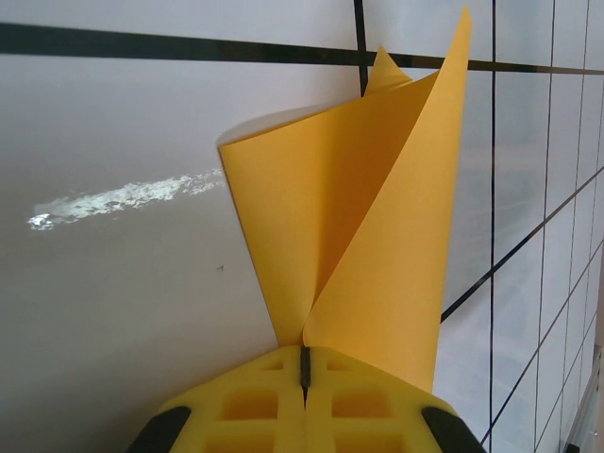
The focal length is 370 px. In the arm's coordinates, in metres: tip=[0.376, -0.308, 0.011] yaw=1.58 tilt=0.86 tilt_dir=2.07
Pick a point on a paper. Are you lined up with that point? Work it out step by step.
Paper: at (377, 237)
Spot straight below the gripper: (296, 360)
Error right in the picture ~ 0.027 m
Error up in the picture ~ 0.030 m
Picture right, in the arm's axes = (cos(yaw), sin(yaw)) = (cos(1.58), sin(1.58)) = (-0.009, 1.000)
Picture up, in the arm's axes = (-sin(yaw), cos(yaw)) = (-1.000, -0.009)
Move = error right * picture right + error up * picture up = 0.027 * (-0.009, 1.000) + 0.030 * (-1.000, -0.009) = (-0.030, 0.027) m
Target = tip + move = (0.376, -0.308) + (-0.030, 0.027) = (0.346, -0.281) m
Length of the move = sqrt((-0.030)**2 + 0.027**2) = 0.040 m
Lined up (within 0.02 m)? 0.040 >= 0.02, so no
